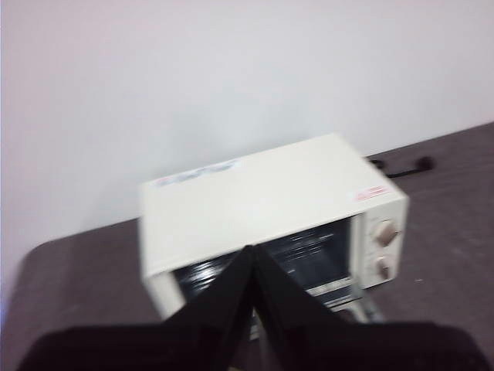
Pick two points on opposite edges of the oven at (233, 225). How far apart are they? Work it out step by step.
True span: about 38.3 cm
Edge pixels: (139, 223), (404, 229)
Span in pixels = sqrt((404 - 139)^2 + (229 - 223)^2) = 265 px
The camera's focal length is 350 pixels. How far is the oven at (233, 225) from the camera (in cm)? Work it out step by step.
Depth = focal length * true span / span in pixels = 350 * 38.3 / 265 = 50.6 cm
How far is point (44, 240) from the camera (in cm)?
81.6
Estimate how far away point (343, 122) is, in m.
0.854
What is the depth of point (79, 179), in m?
0.757
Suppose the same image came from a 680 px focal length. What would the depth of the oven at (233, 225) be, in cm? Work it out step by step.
Depth = focal length * true span / span in pixels = 680 * 38.3 / 265 = 98.3 cm
